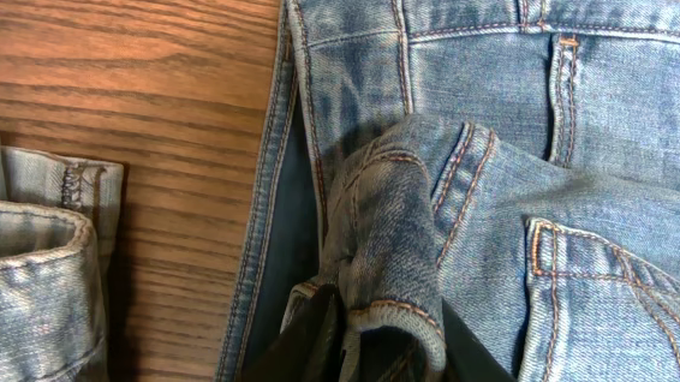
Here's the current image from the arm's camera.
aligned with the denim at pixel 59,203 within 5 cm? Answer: No.
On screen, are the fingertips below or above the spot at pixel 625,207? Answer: Below.
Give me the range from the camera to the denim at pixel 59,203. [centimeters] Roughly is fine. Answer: 14 cm.
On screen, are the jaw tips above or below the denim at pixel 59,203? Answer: Below.
